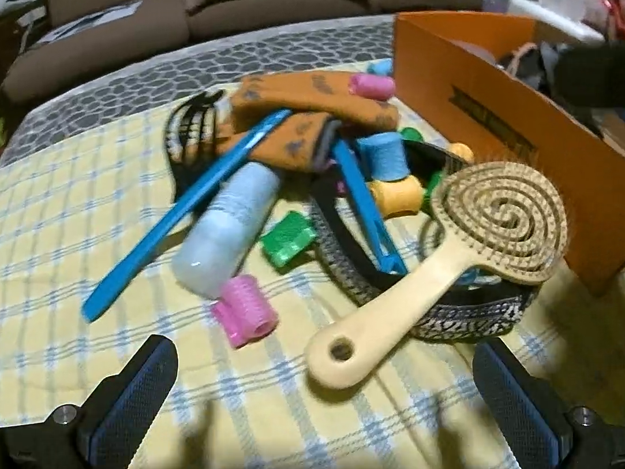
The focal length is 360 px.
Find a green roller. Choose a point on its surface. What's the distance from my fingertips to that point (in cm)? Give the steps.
Where the fingertips would meet: pixel (324, 330), depth ≈ 13.1 cm
Green roller: pixel (288, 240), depth ≈ 20.0 cm
Ahead = object depth - fingertip depth = 20.0 - 13.1 = 6.9 cm
Right of the fingertips ≈ -2.0 cm
Down from the fingertips ≈ -3.3 cm
Total distance = sqrt(ahead^2 + right^2 + down^2) = sqrt(6.9^2 + (-2.0)^2 + (-3.3)^2) = 7.9 cm
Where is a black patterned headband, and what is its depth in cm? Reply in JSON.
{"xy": [466, 312], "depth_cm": 16.1}
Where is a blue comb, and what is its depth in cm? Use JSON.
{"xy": [185, 205], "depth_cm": 20.8}
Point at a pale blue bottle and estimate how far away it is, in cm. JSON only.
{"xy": [235, 227], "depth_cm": 19.9}
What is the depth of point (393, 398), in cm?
15.6
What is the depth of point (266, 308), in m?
0.180
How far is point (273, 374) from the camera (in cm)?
16.7
